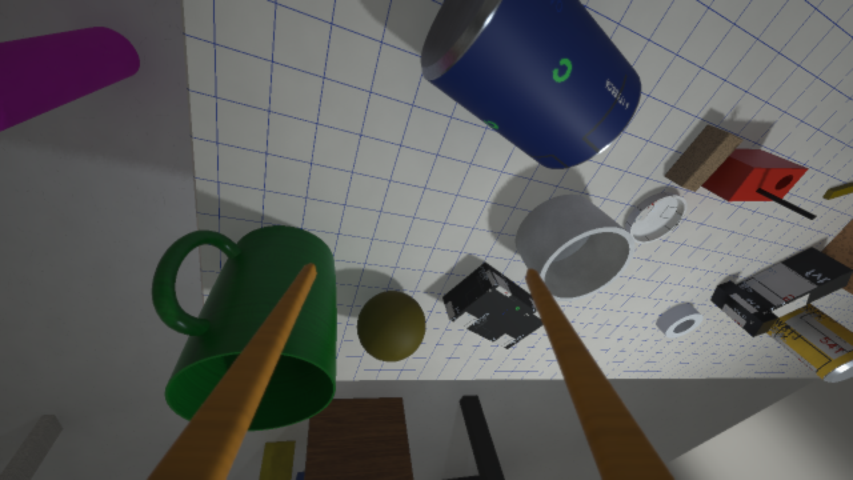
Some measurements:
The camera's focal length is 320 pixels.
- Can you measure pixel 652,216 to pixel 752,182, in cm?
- 7.8 centimetres
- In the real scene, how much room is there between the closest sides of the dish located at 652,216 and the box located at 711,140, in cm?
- 1.1 centimetres
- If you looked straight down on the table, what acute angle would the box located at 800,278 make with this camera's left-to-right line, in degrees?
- 35°
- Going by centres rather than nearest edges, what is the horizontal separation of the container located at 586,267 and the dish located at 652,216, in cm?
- 10.9 centimetres
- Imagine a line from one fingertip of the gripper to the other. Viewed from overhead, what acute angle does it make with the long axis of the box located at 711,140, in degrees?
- 71°
